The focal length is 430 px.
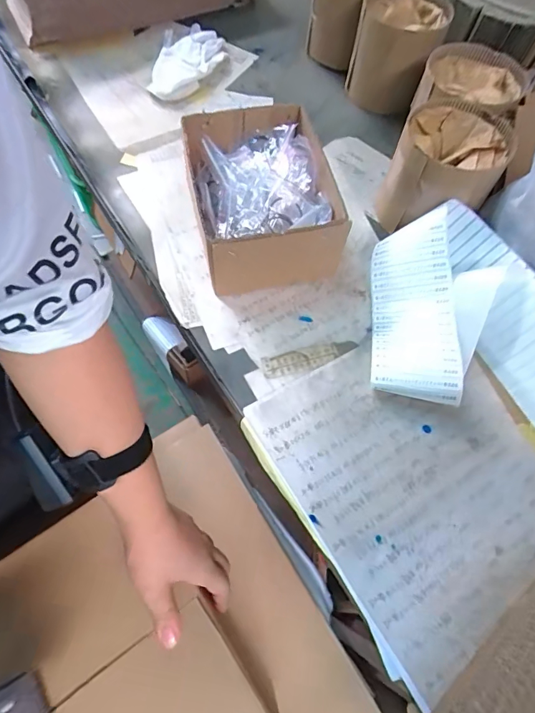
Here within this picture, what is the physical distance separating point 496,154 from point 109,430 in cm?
47.4

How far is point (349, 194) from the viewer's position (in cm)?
57.7

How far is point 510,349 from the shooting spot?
448 millimetres

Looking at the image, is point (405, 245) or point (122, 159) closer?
point (405, 245)

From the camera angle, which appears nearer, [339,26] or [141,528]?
[141,528]

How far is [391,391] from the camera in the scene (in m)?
0.420

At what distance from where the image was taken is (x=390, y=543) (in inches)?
14.72

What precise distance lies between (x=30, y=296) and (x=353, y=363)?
30.7 cm

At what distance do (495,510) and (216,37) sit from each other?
74.9cm

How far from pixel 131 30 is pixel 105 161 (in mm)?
314

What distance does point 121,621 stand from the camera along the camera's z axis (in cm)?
38.7

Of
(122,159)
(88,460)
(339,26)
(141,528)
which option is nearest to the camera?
(88,460)

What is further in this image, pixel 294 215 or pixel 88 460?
pixel 294 215

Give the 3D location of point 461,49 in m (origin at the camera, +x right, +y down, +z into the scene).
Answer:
(0.239, -0.379, 0.528)

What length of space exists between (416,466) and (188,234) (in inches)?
14.36

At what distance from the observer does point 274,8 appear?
2.594 feet

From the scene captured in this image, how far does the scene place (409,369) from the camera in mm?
413

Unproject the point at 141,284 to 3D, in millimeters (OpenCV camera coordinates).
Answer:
(-255, -146, 868)

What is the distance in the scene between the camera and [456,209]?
1.548 feet

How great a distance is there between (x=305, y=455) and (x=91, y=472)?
0.187 meters

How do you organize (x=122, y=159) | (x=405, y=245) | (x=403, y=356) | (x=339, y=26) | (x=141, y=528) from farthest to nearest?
1. (x=339, y=26)
2. (x=122, y=159)
3. (x=405, y=245)
4. (x=403, y=356)
5. (x=141, y=528)

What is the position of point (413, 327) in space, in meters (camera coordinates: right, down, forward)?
(0.150, -0.030, 0.442)

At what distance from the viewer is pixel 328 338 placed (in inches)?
18.24
